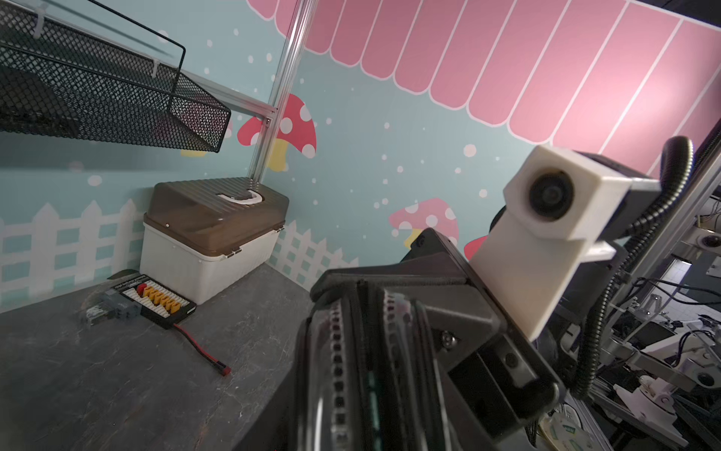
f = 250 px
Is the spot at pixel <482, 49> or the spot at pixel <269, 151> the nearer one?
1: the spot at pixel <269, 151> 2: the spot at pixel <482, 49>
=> 2
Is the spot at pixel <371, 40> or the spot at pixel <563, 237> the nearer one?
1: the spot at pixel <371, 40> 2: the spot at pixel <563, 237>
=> 2
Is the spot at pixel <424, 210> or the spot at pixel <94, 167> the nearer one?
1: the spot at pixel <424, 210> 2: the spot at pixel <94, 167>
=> 2
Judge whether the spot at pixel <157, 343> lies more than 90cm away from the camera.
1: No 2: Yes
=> 1
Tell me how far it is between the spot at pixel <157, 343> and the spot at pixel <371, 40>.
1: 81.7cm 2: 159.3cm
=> 1
